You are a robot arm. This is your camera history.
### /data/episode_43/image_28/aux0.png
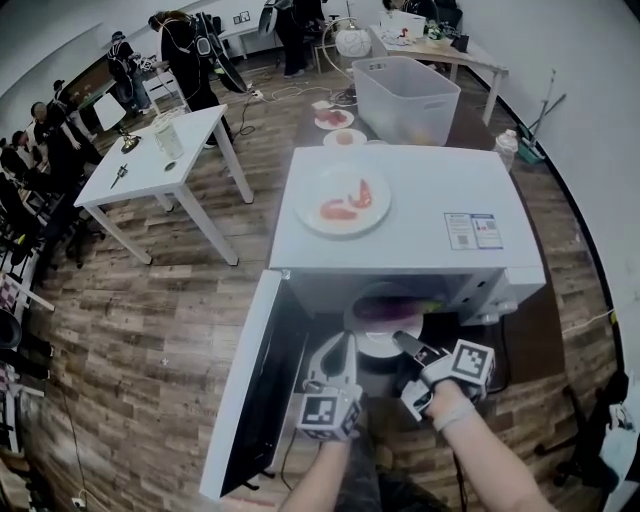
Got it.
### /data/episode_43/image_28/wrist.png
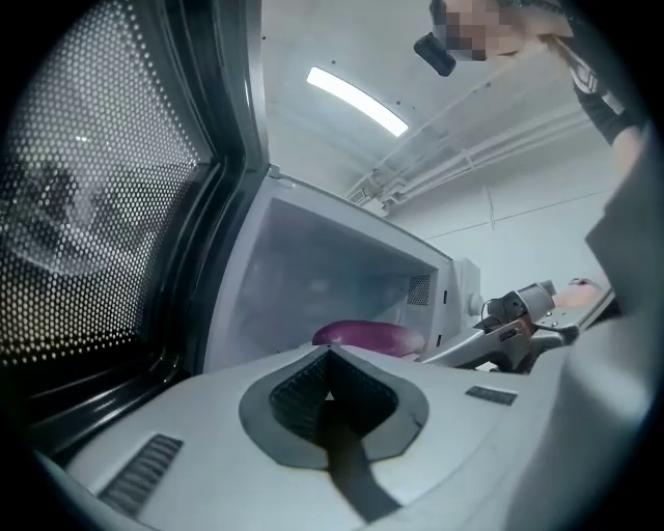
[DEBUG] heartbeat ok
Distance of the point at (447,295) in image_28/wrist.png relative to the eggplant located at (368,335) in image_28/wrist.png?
roughly 19.8 cm

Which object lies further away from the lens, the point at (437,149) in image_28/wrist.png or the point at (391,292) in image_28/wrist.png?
the point at (437,149) in image_28/wrist.png

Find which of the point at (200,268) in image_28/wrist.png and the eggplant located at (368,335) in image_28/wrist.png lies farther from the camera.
the eggplant located at (368,335) in image_28/wrist.png

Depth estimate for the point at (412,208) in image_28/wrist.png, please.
roughly 270.8 cm

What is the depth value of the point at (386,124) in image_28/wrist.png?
roughly 136.3 cm

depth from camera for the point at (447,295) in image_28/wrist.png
roughly 24.5 cm

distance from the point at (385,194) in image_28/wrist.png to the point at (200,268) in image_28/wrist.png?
roughly 311.3 cm

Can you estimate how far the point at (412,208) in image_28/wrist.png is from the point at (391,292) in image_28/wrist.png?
roughly 298.2 cm

